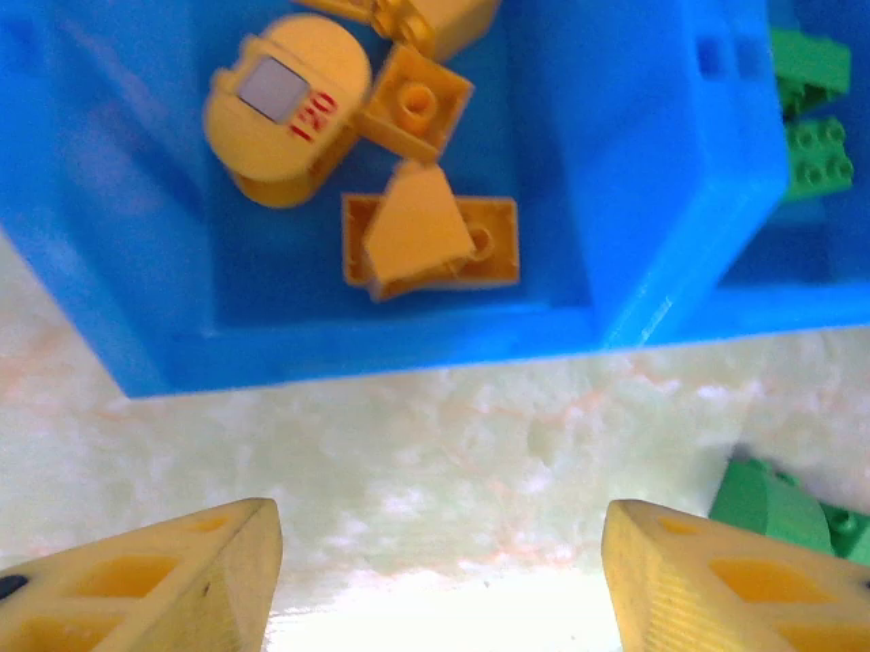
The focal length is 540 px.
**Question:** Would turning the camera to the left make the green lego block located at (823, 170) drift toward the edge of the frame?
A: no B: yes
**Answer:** B

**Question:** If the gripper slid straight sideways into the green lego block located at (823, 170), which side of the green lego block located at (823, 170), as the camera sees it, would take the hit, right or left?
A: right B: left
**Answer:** B

